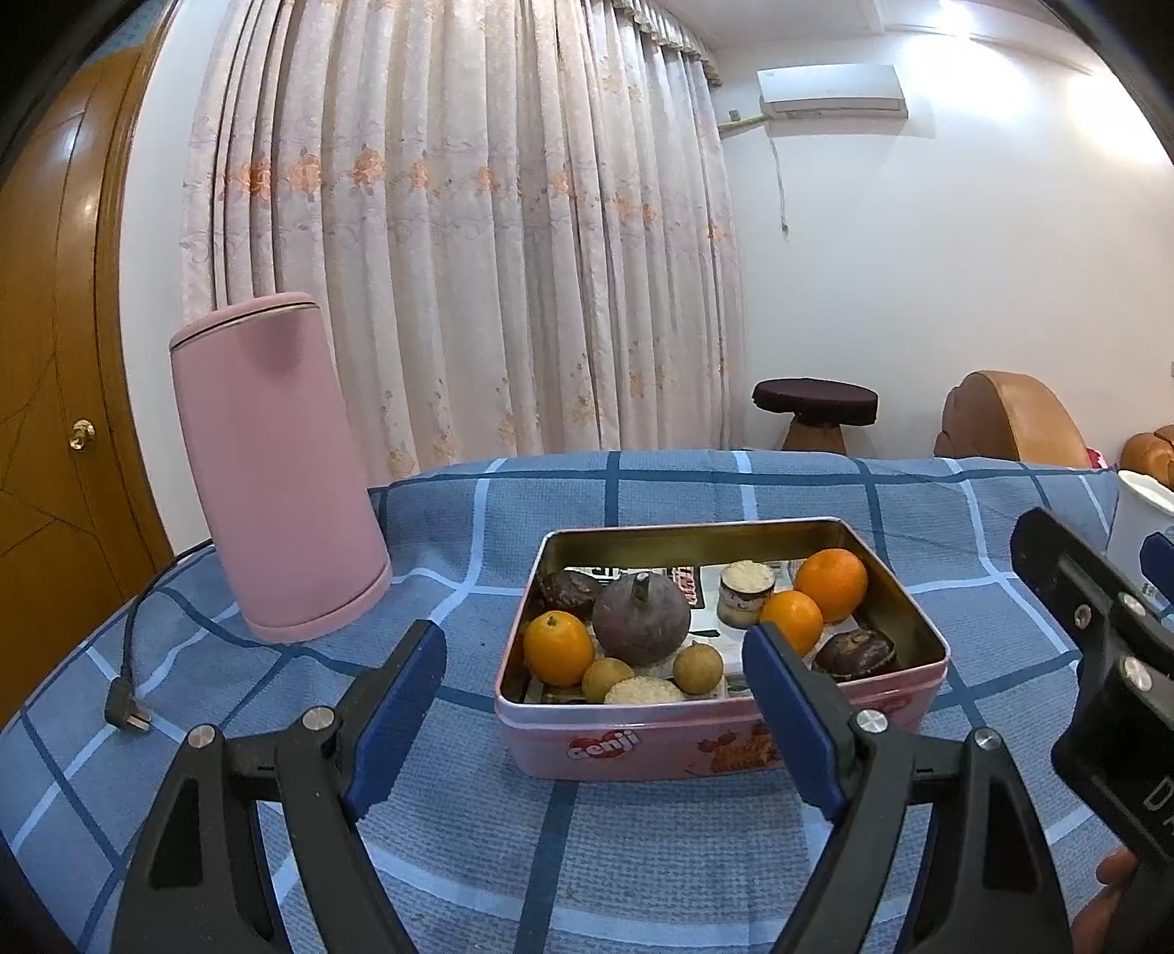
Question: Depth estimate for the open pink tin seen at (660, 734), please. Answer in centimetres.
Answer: 15.3

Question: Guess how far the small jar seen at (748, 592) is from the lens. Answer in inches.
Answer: 9.4

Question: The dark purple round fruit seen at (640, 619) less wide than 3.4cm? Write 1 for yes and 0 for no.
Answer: 0

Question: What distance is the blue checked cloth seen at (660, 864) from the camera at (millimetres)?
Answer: 127

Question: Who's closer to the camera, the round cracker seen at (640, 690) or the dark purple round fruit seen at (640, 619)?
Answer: round cracker

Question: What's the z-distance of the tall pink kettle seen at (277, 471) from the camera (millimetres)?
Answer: 232

